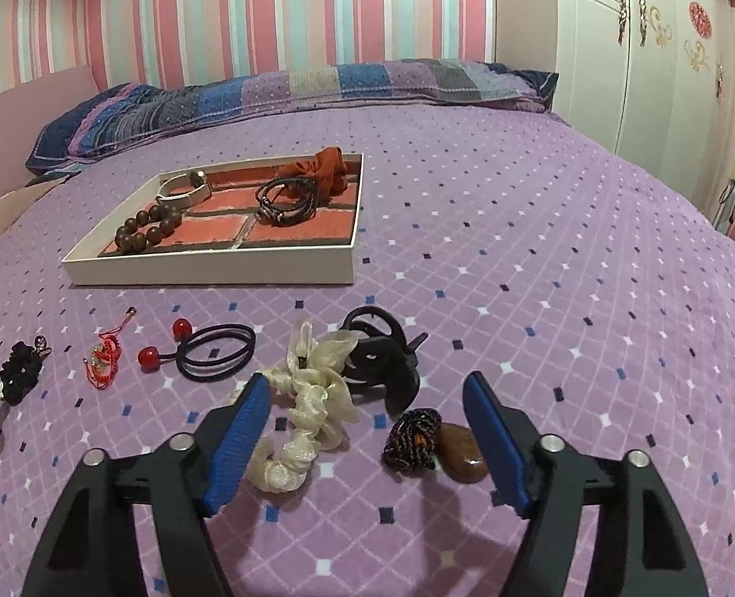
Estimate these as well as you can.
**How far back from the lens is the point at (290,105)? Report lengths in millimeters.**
about 907 millimeters

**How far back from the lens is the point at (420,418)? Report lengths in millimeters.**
about 148 millimeters

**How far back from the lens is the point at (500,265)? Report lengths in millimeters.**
about 270 millimeters

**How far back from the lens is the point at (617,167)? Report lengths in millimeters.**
about 530 millimeters

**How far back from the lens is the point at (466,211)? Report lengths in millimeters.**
about 348 millimeters

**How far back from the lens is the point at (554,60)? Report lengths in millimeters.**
about 847 millimeters

